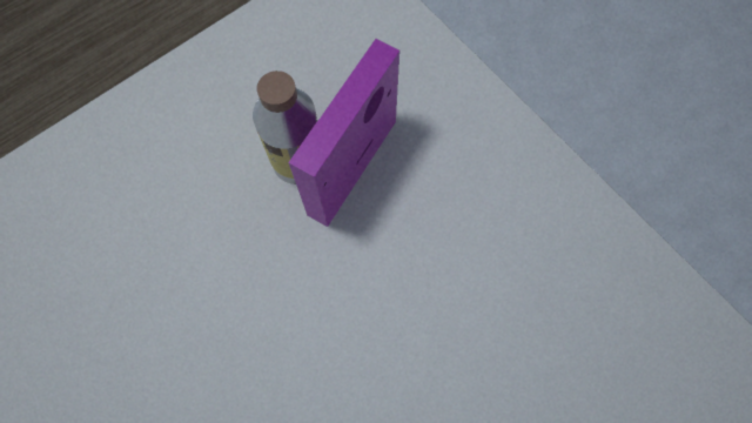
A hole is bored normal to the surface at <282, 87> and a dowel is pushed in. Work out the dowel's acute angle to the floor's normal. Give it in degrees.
0
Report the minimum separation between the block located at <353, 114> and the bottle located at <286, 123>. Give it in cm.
1.3
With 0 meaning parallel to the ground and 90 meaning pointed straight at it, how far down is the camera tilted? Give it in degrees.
70
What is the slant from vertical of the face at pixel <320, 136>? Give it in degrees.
90
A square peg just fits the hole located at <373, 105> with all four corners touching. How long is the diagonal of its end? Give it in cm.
3.4
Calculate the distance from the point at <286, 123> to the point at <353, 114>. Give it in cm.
5.7
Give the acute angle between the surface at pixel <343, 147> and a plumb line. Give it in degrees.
0
